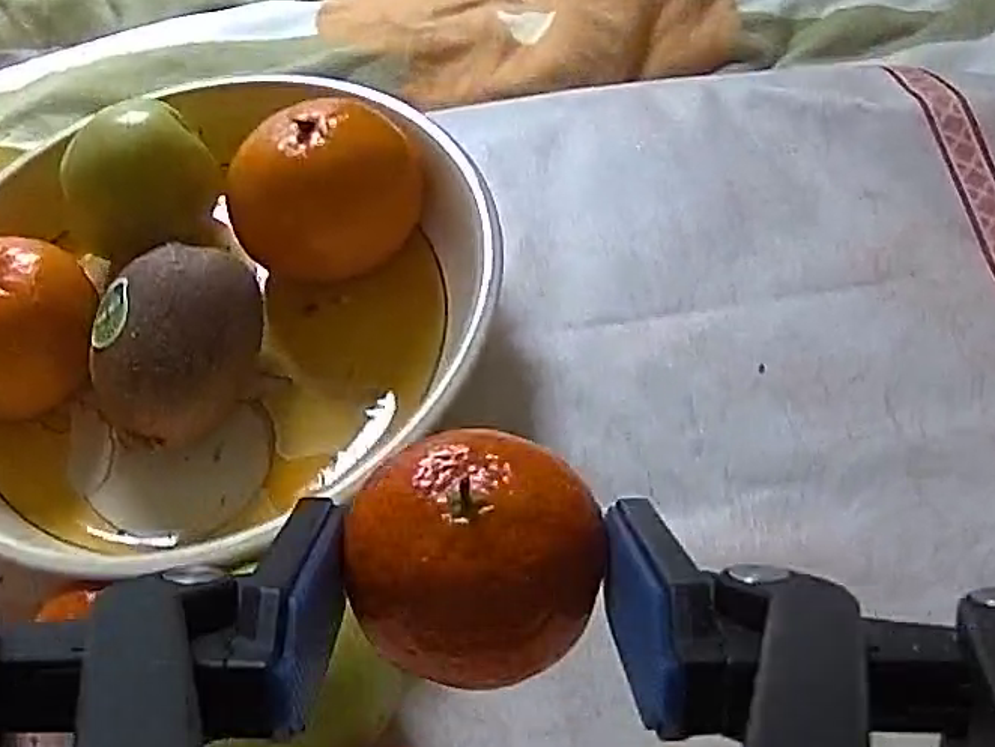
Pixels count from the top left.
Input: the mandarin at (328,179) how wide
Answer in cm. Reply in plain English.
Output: I'd say 6.2 cm.
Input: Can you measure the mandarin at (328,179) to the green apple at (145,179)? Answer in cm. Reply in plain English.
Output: That's roughly 6.6 cm.
